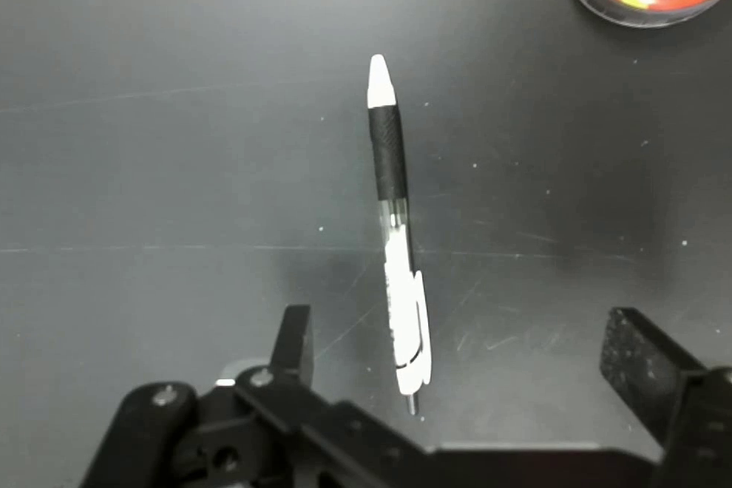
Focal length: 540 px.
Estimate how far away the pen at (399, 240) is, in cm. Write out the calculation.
Real size ≈ 14.2 cm
Edges: (380, 55), (417, 410)
Size in pixels = √((417 - 380)² + (410 - 55)²) = 357 px
Distance from the camera = focal length · real size / size in pixels = 540 · 14.2 / 357 = 21.5 cm
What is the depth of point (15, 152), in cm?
23.7
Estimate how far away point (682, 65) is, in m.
0.19
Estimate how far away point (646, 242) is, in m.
0.20
